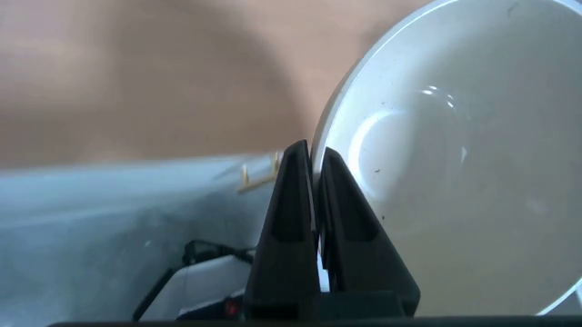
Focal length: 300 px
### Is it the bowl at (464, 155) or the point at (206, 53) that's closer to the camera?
bowl at (464, 155)

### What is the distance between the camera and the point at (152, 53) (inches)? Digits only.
7

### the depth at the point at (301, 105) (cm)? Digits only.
24

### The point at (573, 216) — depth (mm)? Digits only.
134

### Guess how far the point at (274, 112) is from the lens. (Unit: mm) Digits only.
220

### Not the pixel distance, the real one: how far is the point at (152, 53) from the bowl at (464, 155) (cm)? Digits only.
19

